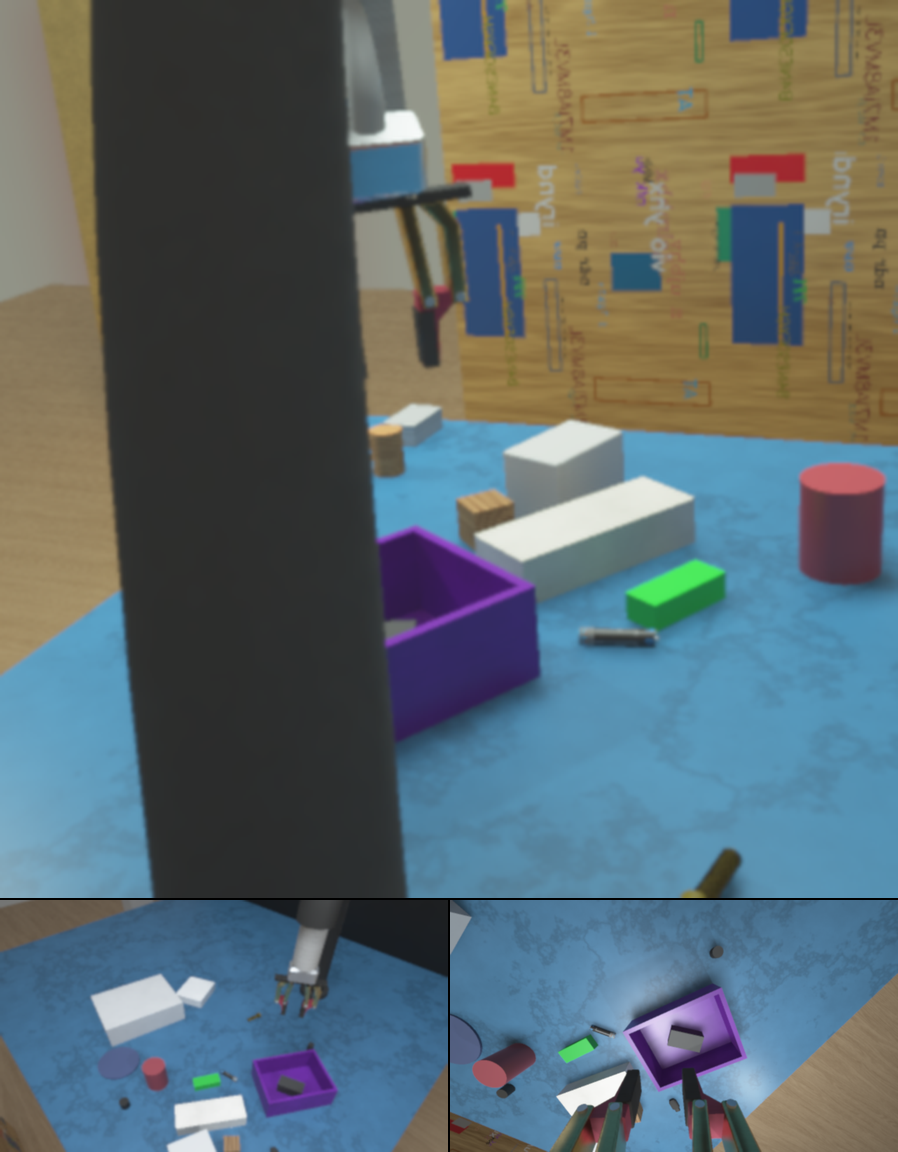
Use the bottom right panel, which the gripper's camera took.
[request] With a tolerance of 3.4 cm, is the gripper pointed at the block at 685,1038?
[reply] no
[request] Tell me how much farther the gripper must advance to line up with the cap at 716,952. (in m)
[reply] 0.170 m
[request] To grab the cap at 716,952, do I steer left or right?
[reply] right
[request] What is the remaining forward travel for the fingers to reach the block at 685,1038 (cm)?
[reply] 16.4 cm
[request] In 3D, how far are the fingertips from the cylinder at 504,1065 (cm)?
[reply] 30.4 cm
